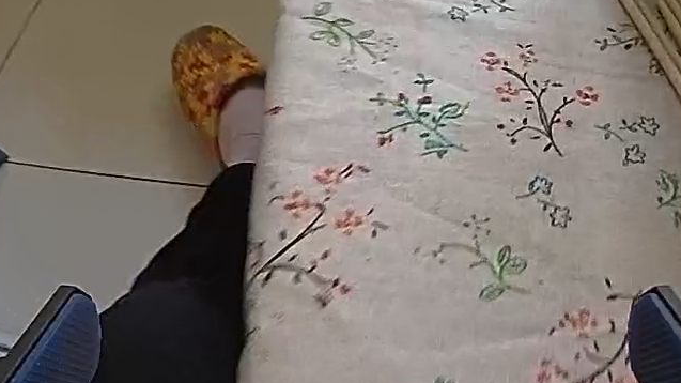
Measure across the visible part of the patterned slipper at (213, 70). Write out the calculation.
True size ≈ 11.1 cm
Edge pixels: (185, 115), (234, 37)
Size in pixels = sqrt((234 - 185)^2 + (115 - 37)^2) = 92 px
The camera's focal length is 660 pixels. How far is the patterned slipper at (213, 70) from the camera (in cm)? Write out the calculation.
Depth = focal length * true size / size in pixels = 660 * 11.1 / 92 = 79.6 cm
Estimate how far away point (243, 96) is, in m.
0.735
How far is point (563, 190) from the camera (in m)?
0.245
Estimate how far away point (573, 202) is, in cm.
24.1
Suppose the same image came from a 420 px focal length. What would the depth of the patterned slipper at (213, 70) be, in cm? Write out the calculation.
Depth = focal length * true size / size in pixels = 420 * 11.1 / 92 = 50.7 cm
